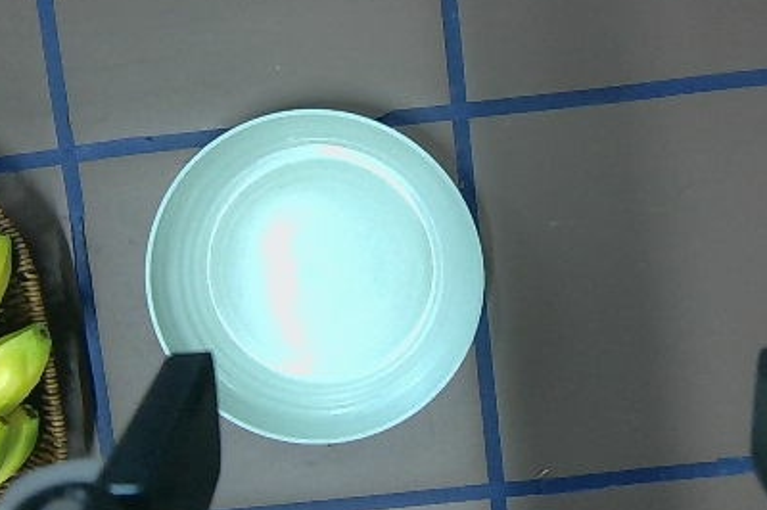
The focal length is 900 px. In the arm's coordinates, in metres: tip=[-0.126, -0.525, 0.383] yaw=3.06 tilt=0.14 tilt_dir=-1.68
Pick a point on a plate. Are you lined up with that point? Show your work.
Plate: pixel (313, 255)
Where the gripper would land: (452, 181)
Gap right in the image ~ -0.084 m
Gap up in the image ~ -0.045 m
Image right, in the arm's axes = (cos(yaw), sin(yaw)) = (cos(3.06), sin(3.06)) = (-0.997, 0.082)
Image up, in the arm's axes = (-sin(yaw), cos(yaw)) = (-0.082, -0.997)
Move = gap right * image right + gap up * image up = -0.084 * (-0.997, 0.082) + (-0.045) * (-0.082, -0.997) = (0.087, 0.038) m
New position = tip + move = (-0.126, -0.525) + (0.087, 0.038) = (-0.039, -0.487) m
Length of the move = sqrt(0.087**2 + 0.038**2) = 0.095 m
Lined up (within 0.02 m)? 0.095 >= 0.02, so no
